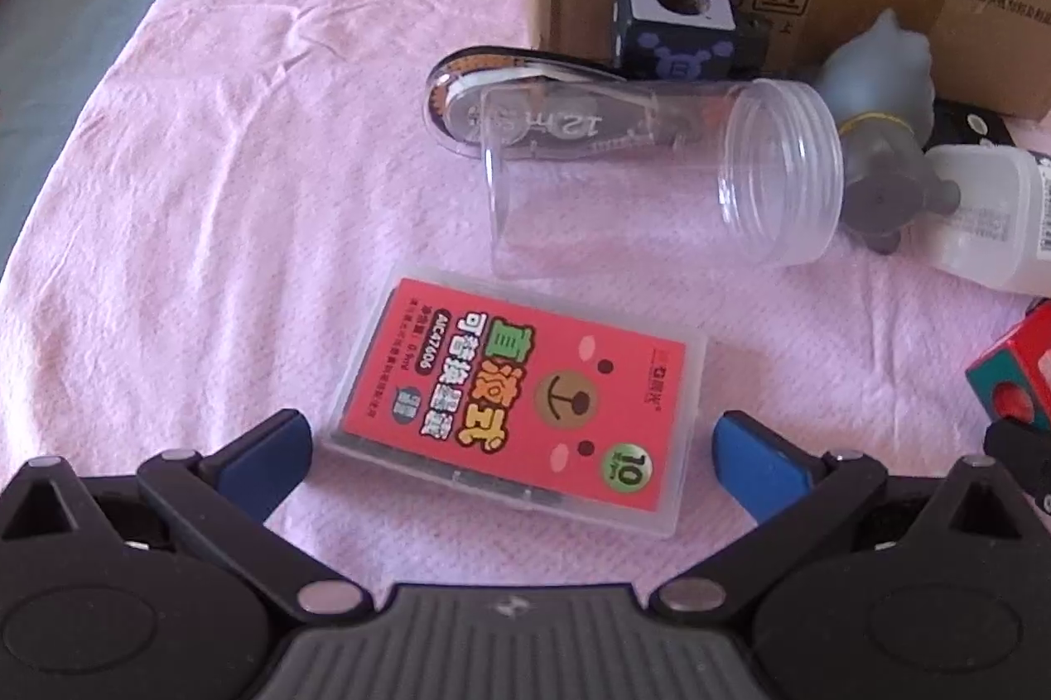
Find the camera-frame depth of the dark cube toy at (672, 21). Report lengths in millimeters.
Estimated at 161mm.
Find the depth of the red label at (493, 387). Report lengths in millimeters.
Estimated at 147mm.
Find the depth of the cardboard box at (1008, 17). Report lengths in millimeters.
Estimated at 164mm.
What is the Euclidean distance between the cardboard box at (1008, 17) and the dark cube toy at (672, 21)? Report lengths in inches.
5.8in or so.
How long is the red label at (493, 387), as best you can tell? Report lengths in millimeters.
I make the red label at (493, 387) about 77mm.
